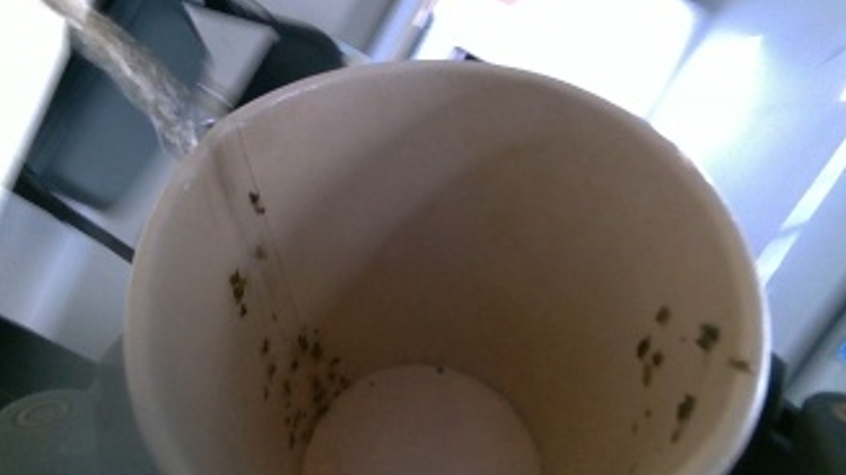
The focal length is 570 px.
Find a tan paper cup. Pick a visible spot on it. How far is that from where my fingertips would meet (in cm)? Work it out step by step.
Where the fingertips would meet: pixel (404, 294), depth: about 11.2 cm
Tan paper cup: pixel (447, 312), depth: about 15.5 cm
Forward = object depth - fingertip depth = 15.5 - 11.2 = 4.3 cm
Right of the fingertips: about 1.5 cm
Down from the fingertips: about 0.8 cm
Distance = sqrt(forward^2 + right^2 + down^2) = sqrt(4.3^2 + 1.5^2 + 0.8^2) = 4.6 cm
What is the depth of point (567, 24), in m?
1.828
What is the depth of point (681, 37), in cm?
183.6
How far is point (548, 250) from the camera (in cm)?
11.2
